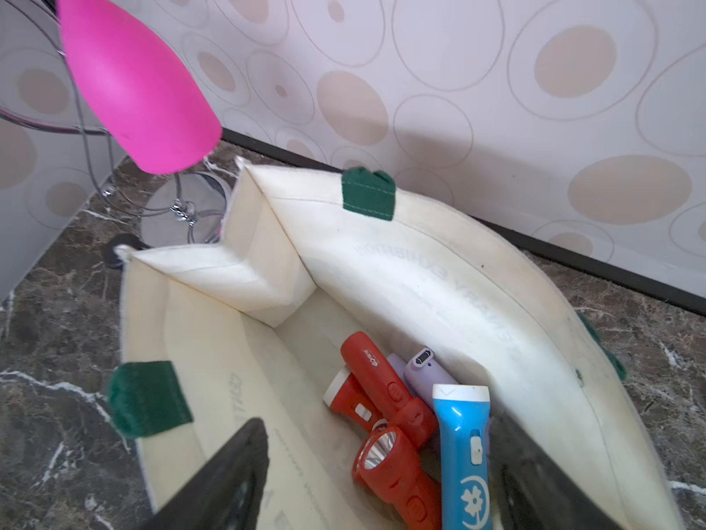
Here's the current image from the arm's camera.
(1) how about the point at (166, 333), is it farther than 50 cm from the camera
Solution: No
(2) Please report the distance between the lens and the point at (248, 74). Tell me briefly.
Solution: Close to 42.8 cm.
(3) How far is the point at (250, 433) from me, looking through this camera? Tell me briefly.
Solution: 8.9 cm from the camera.
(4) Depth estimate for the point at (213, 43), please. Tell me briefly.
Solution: The depth is 41.1 cm.
